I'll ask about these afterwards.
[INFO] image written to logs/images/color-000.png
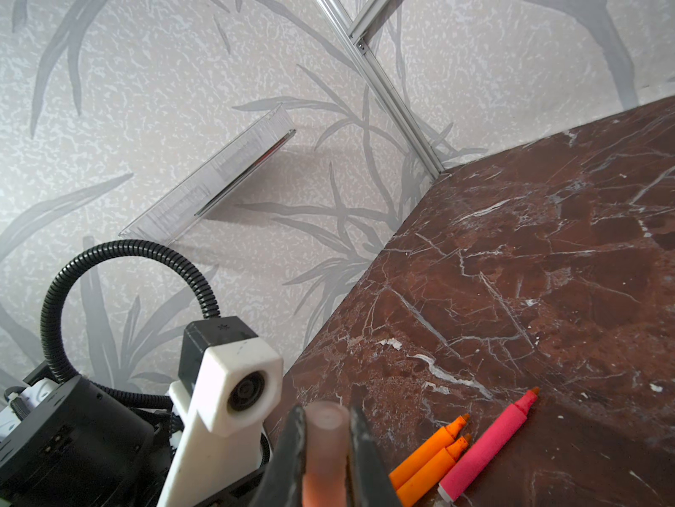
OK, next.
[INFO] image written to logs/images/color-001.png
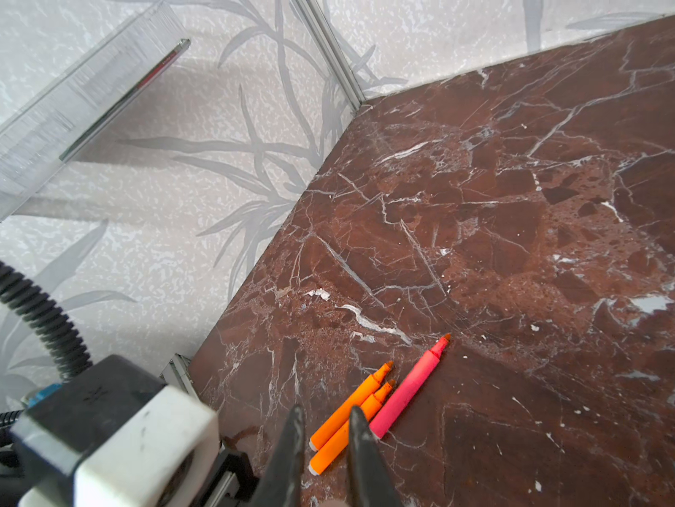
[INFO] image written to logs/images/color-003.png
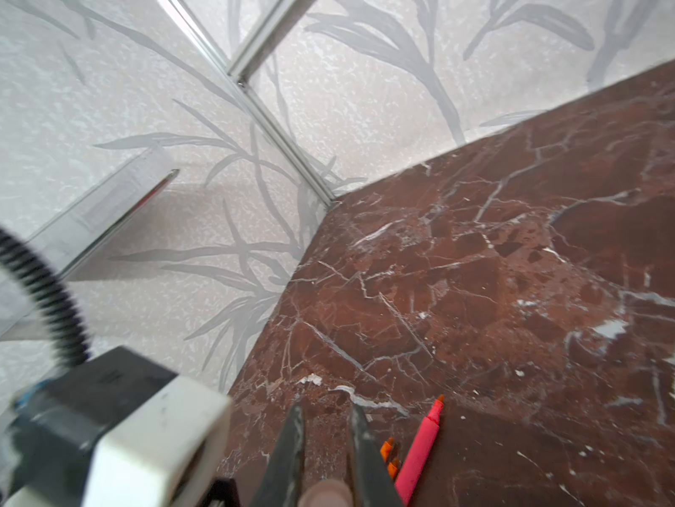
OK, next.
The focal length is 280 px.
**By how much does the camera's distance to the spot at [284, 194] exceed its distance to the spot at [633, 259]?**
~19.9 inches

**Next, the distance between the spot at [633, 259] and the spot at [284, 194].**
~26.5 inches

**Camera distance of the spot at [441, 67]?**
~20.8 inches

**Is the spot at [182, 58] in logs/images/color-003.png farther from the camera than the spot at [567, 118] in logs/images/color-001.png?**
yes

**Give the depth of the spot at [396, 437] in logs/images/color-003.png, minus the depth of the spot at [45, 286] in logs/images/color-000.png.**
-6.7 inches

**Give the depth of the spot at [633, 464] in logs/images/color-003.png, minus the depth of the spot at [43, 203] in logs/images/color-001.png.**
-8.4 inches

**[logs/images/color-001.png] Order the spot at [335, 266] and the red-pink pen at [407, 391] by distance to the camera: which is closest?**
the red-pink pen at [407, 391]

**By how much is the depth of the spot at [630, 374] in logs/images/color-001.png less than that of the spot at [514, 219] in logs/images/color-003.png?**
6.5 inches

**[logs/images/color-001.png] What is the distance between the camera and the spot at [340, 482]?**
~2.5 inches

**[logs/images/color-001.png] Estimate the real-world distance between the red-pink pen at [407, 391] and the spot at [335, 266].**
~8.5 inches

